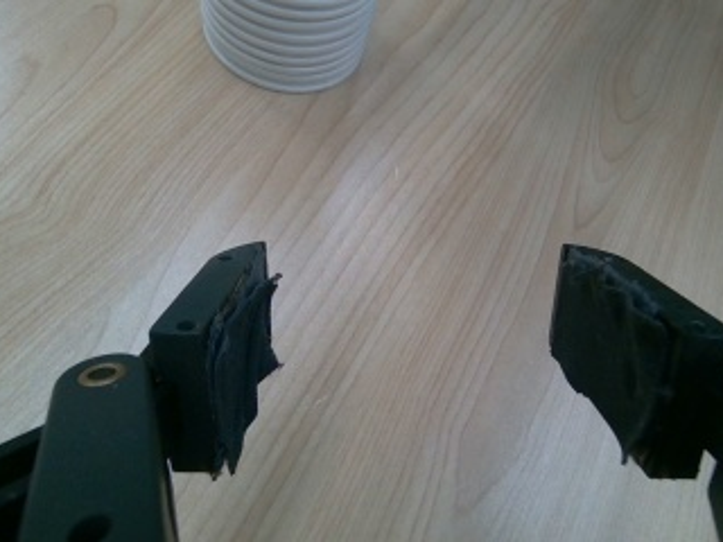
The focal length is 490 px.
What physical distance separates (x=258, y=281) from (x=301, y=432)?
8.0 centimetres

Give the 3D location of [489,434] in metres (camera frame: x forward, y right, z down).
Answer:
(0.168, 0.044, 0.056)

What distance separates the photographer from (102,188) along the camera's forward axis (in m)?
0.18

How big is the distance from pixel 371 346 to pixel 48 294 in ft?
0.35

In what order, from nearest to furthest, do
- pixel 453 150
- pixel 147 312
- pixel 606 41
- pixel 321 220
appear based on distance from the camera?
pixel 147 312 < pixel 321 220 < pixel 453 150 < pixel 606 41

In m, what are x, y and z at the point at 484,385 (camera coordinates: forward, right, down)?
(0.175, 0.044, 0.041)

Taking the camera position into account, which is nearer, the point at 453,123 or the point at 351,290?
the point at 351,290

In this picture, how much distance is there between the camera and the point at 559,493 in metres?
0.17

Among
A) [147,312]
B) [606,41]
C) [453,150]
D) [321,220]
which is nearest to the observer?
[147,312]

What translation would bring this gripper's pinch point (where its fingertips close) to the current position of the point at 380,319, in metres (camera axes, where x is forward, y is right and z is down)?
(0.066, -0.003, 0.016)

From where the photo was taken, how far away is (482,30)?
0.822 feet

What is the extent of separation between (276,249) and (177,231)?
0.04 metres

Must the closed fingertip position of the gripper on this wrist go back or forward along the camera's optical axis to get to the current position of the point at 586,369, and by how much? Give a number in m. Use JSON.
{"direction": "back", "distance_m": 0.020}

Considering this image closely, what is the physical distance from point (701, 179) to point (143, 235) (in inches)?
10.08

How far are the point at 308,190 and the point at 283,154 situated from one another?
0.062ft

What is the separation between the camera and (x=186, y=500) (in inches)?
5.62

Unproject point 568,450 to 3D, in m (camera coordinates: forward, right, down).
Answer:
(0.172, 0.073, 0.063)

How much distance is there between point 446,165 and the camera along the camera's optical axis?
0.21 metres

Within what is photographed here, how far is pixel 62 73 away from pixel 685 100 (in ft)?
0.99

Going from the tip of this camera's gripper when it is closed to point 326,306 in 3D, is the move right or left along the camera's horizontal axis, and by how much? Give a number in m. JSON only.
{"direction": "left", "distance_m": 0.023}

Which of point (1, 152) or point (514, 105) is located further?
point (514, 105)

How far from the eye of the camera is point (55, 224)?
0.17m

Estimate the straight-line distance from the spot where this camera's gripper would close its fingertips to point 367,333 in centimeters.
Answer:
6.6

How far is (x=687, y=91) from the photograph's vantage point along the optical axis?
10.44 inches

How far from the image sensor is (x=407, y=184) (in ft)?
0.67

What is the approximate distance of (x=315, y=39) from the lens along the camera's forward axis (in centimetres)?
18.7

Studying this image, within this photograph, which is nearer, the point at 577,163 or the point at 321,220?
the point at 321,220
